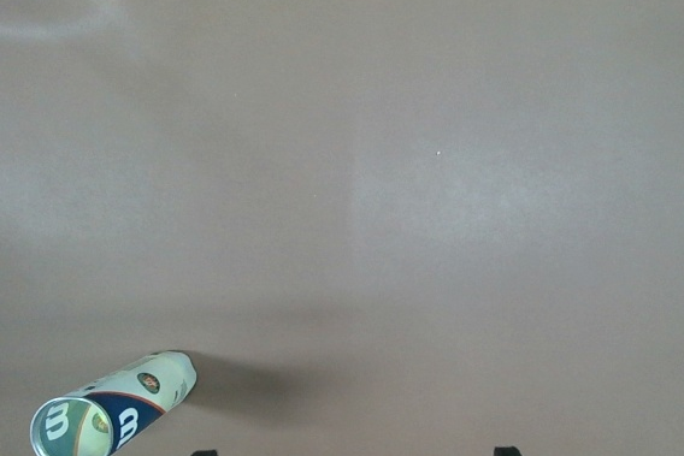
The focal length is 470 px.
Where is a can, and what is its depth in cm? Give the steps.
Pixel: (78, 428)
Endpoints: (34, 452), (196, 378)
Size in pixels = √((196 - 34)² + (452 - 378)²) = 178 px
Real size ≈ 19.4 cm
Distance from the camera = focal length · real size / size in pixels = 470 · 19.4 / 178 = 51.2 cm
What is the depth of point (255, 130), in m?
0.603
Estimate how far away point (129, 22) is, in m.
0.591
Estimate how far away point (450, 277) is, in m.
0.620
